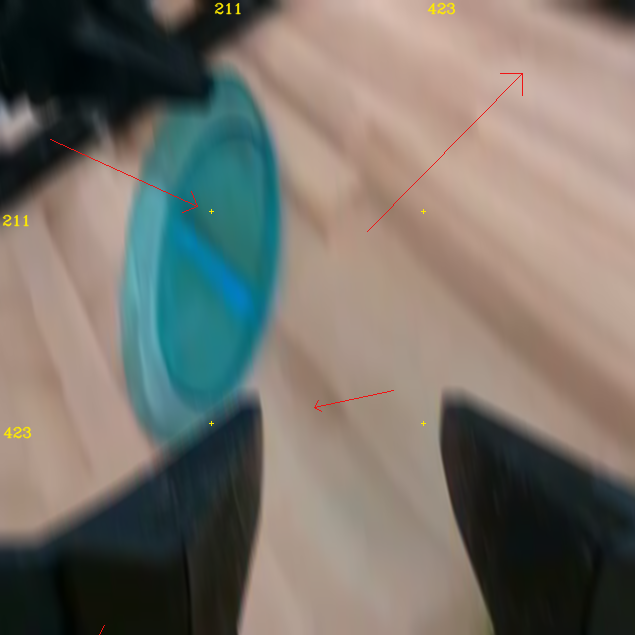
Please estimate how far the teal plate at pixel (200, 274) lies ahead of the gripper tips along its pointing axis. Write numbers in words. one hundred forty-five millimetres
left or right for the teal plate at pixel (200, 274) left
